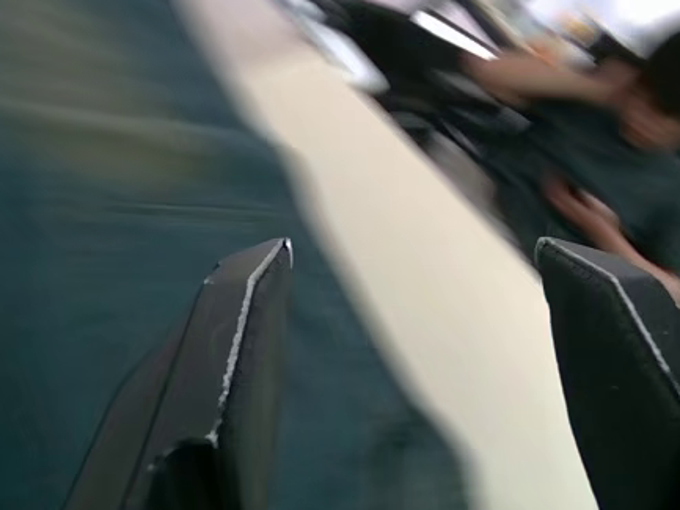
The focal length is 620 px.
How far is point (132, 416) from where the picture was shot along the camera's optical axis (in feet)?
0.21

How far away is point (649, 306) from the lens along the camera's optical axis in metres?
0.07

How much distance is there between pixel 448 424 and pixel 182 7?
0.35 meters

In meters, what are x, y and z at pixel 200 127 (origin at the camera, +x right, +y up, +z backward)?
(-0.083, 0.076, -0.369)

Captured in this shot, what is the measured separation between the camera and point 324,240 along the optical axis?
1.290ft

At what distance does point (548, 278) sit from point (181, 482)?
0.06 meters

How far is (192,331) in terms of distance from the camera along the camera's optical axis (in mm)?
72

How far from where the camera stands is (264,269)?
0.08 metres

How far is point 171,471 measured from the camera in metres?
0.06

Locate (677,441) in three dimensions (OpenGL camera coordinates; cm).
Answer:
(3.4, -1.9, -6.1)

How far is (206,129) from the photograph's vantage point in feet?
1.22

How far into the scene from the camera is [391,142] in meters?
0.61

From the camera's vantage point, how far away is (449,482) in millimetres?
323

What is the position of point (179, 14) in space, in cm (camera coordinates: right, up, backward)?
(-11.8, 17.7, -45.0)
